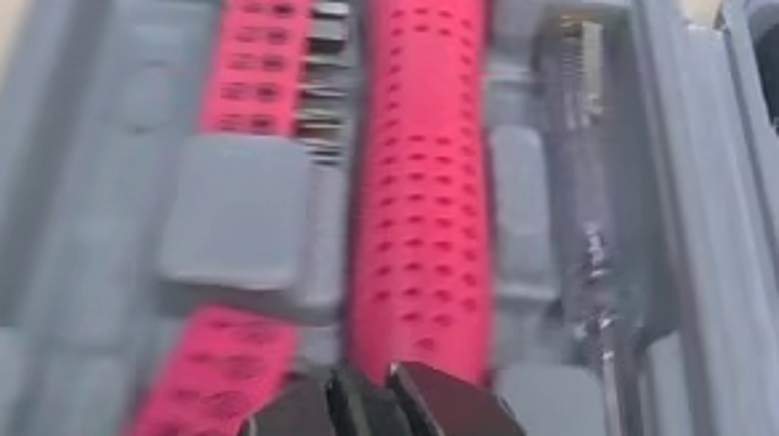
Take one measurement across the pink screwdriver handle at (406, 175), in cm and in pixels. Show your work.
Actual size ≈ 2.0 cm
Opposite edges: (362, 175), (485, 175)
Size in pixels = 485 − 362 = 123 px
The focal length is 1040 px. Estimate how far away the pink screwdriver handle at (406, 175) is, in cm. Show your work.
Depth = focal length × actual size / size in pixels = 1040 × 2.0 / 123 = 16.9 cm
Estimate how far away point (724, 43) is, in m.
0.192
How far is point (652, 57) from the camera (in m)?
0.184
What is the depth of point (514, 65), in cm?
19.7
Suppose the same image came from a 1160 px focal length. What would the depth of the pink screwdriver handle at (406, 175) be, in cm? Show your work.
Depth = focal length × actual size / size in pixels = 1160 × 2.0 / 123 = 18.9 cm
